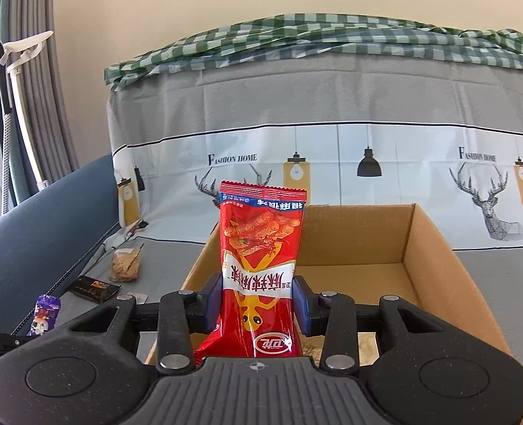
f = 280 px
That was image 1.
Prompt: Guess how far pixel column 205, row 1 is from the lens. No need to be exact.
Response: 0.67 m

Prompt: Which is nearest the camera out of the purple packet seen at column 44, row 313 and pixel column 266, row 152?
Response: the purple packet seen at column 44, row 313

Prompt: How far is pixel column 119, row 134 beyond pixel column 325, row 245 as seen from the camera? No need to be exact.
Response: 0.23 m

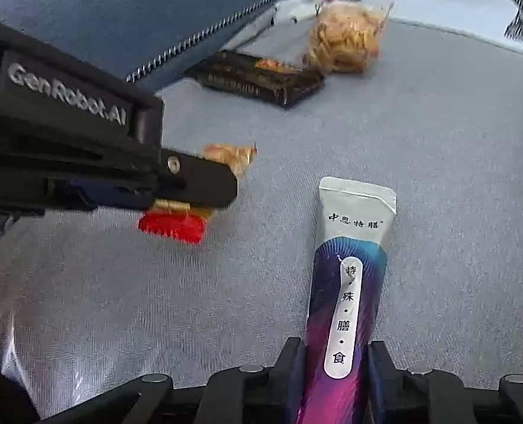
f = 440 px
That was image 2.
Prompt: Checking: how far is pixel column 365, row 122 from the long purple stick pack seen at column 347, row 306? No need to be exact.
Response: 0.19 m

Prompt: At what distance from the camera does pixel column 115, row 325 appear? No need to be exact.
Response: 0.20 m

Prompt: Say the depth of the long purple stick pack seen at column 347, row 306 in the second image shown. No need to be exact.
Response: 0.14 m

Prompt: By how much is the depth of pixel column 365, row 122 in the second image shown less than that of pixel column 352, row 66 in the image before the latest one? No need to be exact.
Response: 0.27 m

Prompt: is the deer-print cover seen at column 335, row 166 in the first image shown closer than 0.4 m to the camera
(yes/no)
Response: no

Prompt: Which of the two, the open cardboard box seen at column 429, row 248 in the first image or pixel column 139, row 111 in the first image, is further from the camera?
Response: pixel column 139, row 111 in the first image

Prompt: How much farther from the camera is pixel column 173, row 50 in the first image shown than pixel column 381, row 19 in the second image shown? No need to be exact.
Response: 0.27 m

